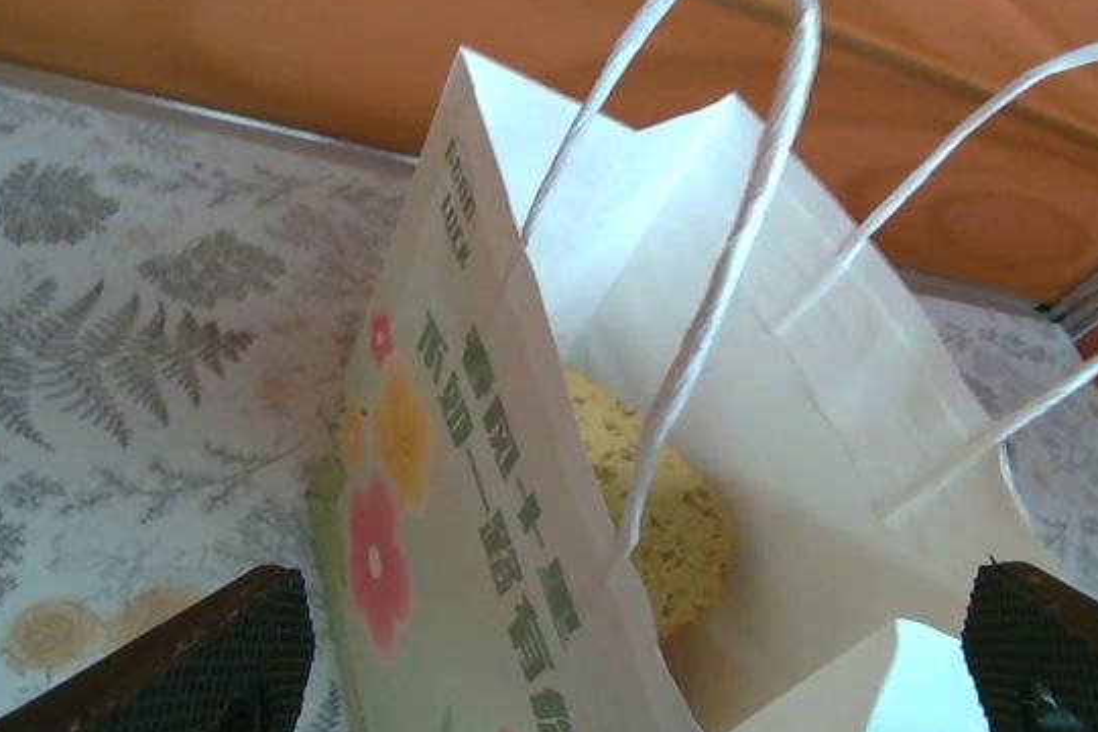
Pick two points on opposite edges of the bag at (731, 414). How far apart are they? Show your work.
True size ≈ 21.4 cm
Edges: (375, 300), (1020, 508)
Apparent size = √((1020 - 375)² + (508 - 300)²) = 678 px
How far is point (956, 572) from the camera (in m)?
0.23
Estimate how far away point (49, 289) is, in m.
0.40
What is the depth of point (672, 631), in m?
0.28
